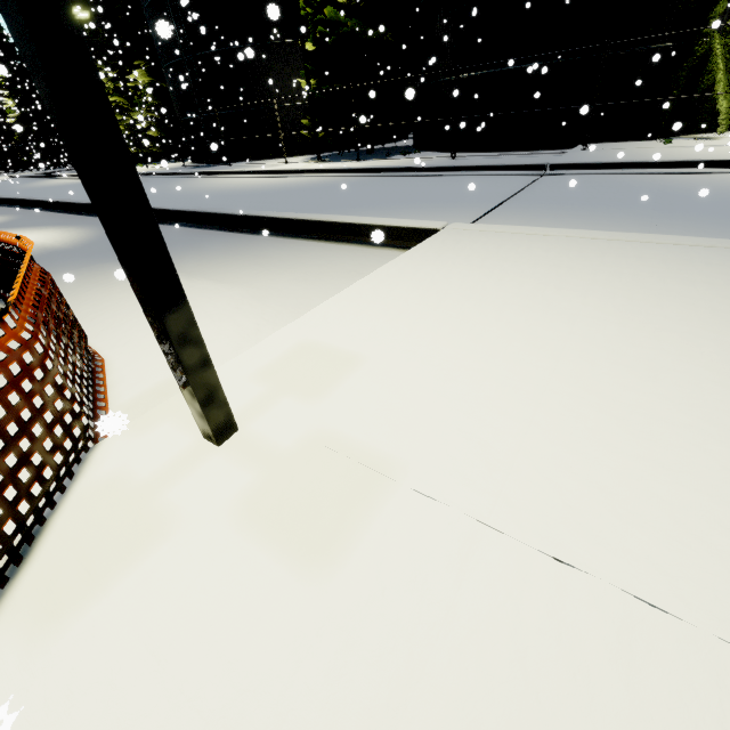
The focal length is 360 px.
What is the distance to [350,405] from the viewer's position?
2.66 meters

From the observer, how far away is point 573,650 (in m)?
1.37

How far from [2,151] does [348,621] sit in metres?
79.6

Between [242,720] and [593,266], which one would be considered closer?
[242,720]

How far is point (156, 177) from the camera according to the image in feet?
74.4

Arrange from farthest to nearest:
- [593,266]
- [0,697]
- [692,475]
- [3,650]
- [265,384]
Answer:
[593,266]
[265,384]
[692,475]
[3,650]
[0,697]

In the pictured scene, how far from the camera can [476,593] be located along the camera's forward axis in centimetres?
156

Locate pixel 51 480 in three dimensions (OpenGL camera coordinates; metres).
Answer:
(-1.80, -0.67, -2.10)

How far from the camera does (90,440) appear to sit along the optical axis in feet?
9.25

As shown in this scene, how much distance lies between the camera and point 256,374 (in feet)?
10.2

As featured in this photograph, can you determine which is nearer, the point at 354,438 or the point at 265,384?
the point at 354,438

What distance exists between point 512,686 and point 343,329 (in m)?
2.87

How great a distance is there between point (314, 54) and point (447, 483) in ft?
95.2

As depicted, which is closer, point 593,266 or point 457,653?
point 457,653

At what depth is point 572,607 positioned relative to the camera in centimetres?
149

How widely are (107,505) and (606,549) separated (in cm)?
263

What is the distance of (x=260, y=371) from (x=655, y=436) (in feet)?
9.27

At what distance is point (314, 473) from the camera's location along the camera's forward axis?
2.16 m

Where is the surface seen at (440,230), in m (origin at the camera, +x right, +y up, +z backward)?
(1.29, 2.28, -6.22)

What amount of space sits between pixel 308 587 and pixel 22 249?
3804mm

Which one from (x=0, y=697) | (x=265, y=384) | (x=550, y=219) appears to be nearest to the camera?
(x=0, y=697)

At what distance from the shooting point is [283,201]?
38.3 ft

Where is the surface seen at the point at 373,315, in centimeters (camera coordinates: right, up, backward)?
(9, 52, -381)
